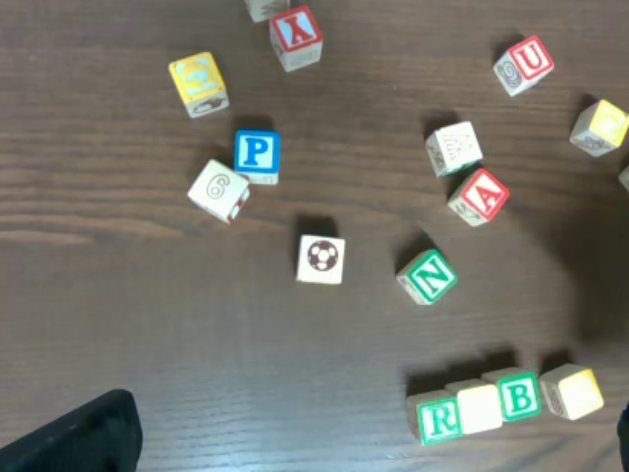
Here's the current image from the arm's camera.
From where the picture was taken, pixel 455,86 is about 39.9 centimetres away.
The segment joining pixel 577,150 and pixel 541,172 has a length of 4.1 centimetres.
The distance from the camera to pixel 184,117 is 38.1 centimetres.
Relative to the camera, pixel 380,347 sits at a depth of 36.6 centimetres.
Measured point to point, pixel 87,222 and pixel 380,347 are 22.4 centimetres apart.
The straight-line distance between pixel 184,117 and pixel 455,86 is 21.4 centimetres.
The camera sees pixel 450,198 at a depth of 37.5 centimetres.
The z-distance from the camera to pixel 87,222 is 36.6 centimetres.
